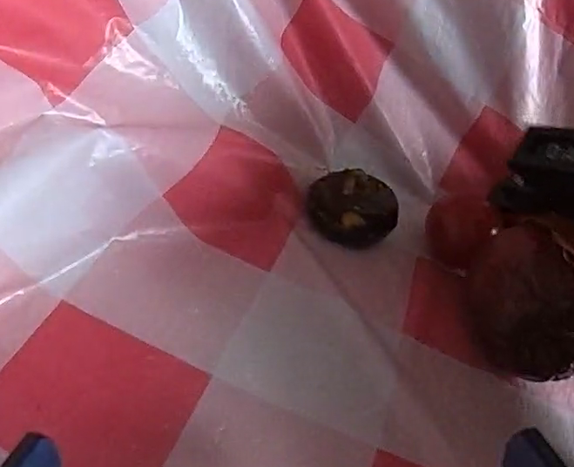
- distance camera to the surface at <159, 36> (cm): 20.6
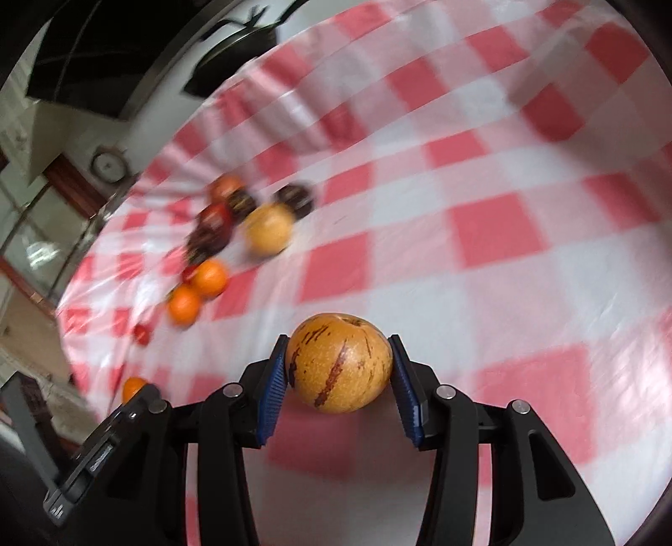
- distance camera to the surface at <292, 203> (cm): 24.7
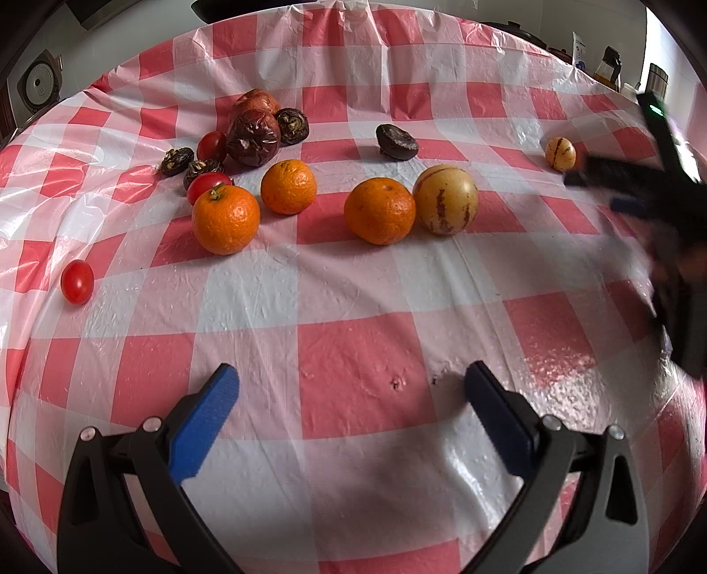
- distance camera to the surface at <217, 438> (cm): 9.8
